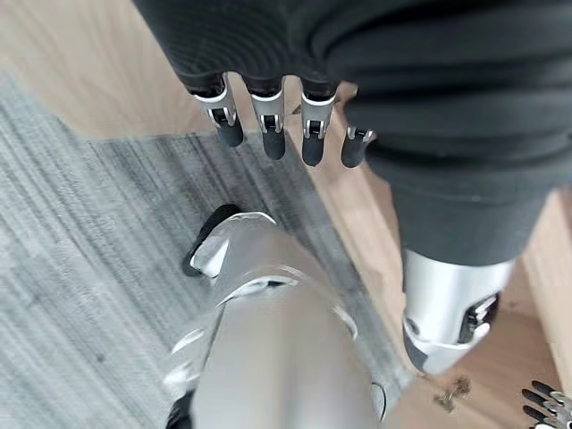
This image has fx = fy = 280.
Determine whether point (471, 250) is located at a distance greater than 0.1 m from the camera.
No.
